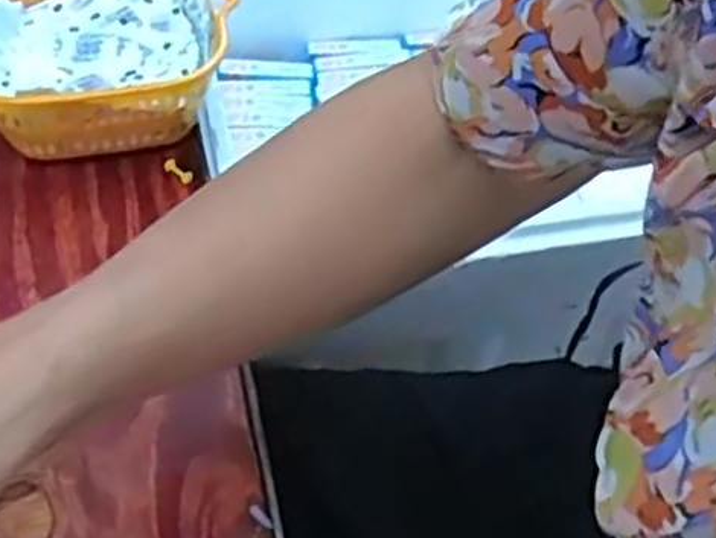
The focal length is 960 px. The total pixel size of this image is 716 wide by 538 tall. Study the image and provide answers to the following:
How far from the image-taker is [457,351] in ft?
2.114

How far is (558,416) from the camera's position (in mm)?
516

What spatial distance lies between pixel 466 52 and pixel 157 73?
21.2 centimetres

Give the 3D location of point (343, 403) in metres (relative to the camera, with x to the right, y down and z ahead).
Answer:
(-0.009, 0.076, 0.555)

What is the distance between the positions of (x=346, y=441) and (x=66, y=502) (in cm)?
20.4

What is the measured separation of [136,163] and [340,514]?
0.698ft

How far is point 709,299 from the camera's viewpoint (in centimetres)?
30.6

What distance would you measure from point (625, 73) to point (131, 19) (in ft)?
1.006

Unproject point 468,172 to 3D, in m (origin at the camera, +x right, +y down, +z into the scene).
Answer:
(0.040, -0.036, 0.363)

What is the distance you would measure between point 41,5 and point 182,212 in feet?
0.821

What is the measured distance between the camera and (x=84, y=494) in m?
0.369

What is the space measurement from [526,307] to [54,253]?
0.317 m

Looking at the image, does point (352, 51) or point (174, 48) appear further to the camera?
point (352, 51)

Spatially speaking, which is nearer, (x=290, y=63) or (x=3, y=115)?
(x=3, y=115)

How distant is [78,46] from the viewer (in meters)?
0.502

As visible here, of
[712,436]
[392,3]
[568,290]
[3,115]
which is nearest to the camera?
[712,436]

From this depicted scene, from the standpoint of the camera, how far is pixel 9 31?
1.696 ft

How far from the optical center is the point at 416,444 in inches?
21.14

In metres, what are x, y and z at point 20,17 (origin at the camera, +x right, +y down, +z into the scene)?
(-0.190, -0.141, 0.519)

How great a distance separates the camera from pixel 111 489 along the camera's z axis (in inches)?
14.60

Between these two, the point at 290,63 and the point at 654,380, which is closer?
the point at 654,380

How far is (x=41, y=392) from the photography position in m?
0.285

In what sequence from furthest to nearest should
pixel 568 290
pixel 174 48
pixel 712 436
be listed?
pixel 568 290 → pixel 174 48 → pixel 712 436
